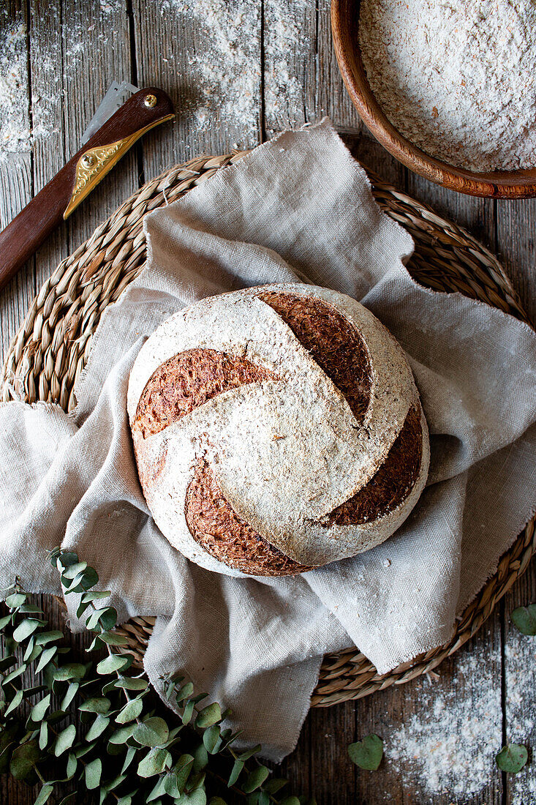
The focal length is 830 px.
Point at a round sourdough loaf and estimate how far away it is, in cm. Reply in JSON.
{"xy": [277, 429], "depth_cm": 53.7}
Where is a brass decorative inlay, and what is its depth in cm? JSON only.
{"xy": [102, 164], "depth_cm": 66.8}
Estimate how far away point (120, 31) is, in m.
0.687
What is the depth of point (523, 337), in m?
0.624
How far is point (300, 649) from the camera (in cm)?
61.7
